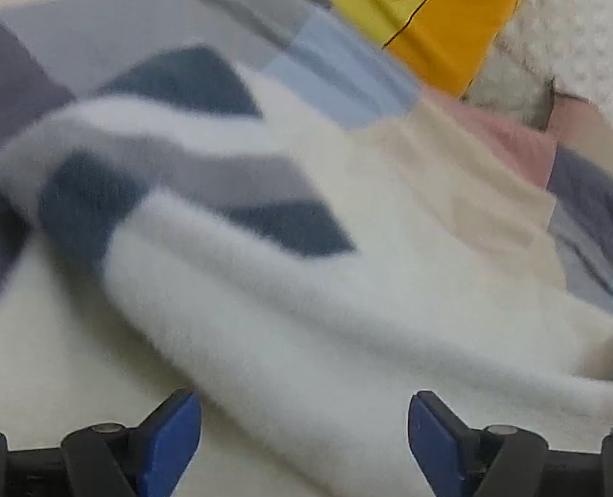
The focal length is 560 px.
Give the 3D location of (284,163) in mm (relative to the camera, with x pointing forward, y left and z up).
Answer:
(311, 12, 48)

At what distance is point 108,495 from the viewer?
0.075 metres

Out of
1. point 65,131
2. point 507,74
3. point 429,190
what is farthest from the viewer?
point 507,74

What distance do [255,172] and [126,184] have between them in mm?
96

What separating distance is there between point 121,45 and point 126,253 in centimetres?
27.3

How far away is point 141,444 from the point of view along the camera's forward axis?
100mm

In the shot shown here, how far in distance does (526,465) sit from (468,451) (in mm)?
19

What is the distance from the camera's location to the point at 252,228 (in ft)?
0.865

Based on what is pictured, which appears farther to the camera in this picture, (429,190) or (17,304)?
(429,190)

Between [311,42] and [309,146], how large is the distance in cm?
30.0

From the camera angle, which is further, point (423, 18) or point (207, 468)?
point (423, 18)

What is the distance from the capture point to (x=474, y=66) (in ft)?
2.984

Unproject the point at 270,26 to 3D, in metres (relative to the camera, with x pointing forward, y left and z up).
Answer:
(0.614, 0.042, 0.258)

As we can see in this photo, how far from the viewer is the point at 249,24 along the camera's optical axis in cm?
60.0

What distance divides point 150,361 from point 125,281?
0.107ft

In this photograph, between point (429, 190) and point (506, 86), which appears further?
point (506, 86)

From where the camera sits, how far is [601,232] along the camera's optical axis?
0.768 meters

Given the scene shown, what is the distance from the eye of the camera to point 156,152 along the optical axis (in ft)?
0.834

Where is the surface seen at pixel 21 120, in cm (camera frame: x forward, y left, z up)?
(27.4, 15.5, 7.2)

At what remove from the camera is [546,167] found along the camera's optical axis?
781 millimetres

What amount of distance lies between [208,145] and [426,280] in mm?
173

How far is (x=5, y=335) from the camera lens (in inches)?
6.63

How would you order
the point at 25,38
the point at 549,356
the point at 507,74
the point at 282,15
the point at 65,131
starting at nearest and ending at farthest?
the point at 65,131 → the point at 25,38 → the point at 549,356 → the point at 282,15 → the point at 507,74
